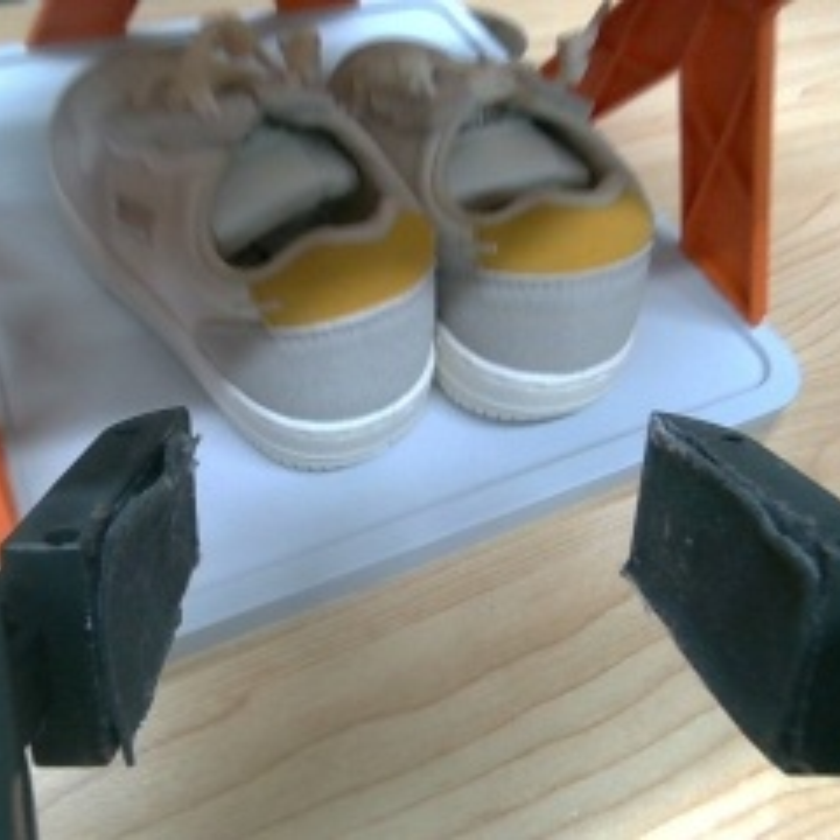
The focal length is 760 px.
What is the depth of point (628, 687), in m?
0.189
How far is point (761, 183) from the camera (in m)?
0.234
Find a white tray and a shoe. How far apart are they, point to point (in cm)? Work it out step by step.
White tray: at (309, 533), depth ~ 19.8 cm
Shoe: at (526, 187), depth ~ 19.2 cm
Difference across the image ~ 10.4 cm
Depth difference = 19.8 - 19.2 = 0.6 cm
Total distance = sqrt(difference across the image**2 + depth difference**2) = sqrt(10.4**2 + 0.6**2) = 10.4 cm
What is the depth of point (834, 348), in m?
0.263
